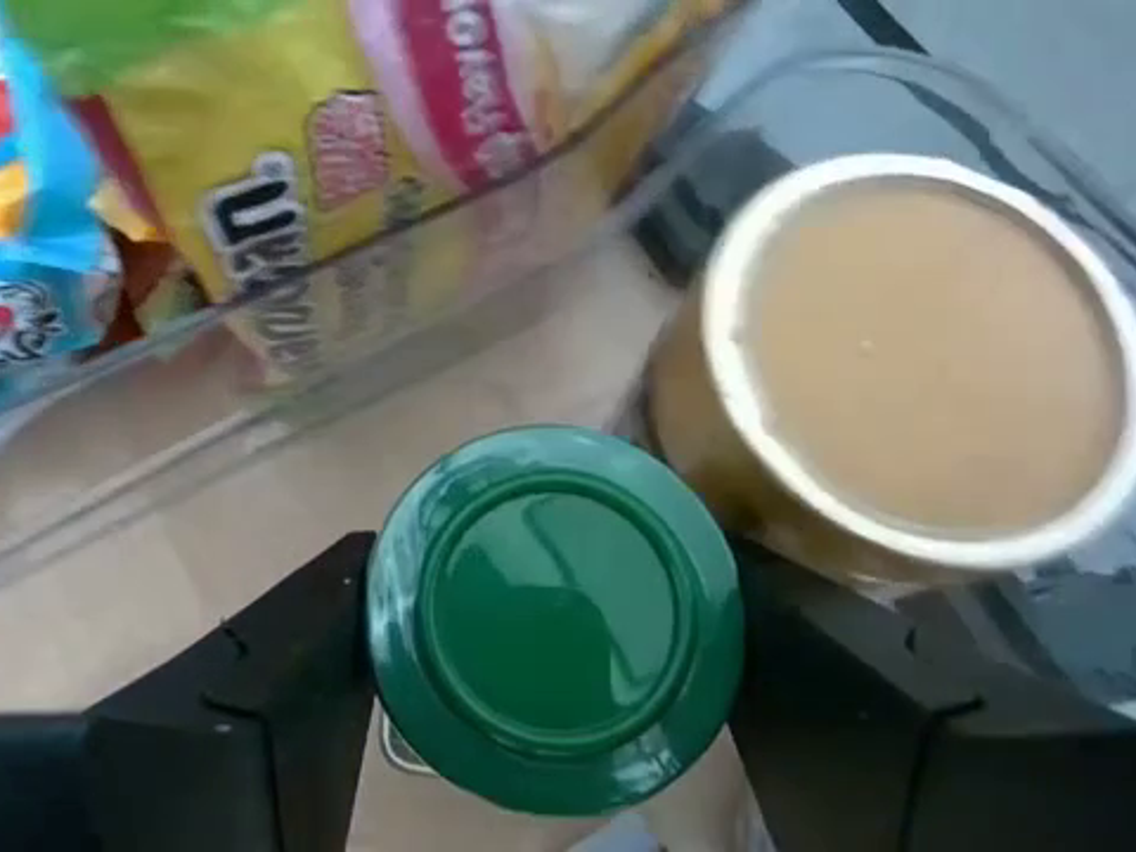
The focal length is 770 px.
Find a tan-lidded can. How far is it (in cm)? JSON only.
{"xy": [921, 356], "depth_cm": 9.8}
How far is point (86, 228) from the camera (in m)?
0.15
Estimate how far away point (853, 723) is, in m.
0.07
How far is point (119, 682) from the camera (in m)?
0.19
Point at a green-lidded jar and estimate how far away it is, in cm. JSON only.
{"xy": [557, 621], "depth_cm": 8.5}
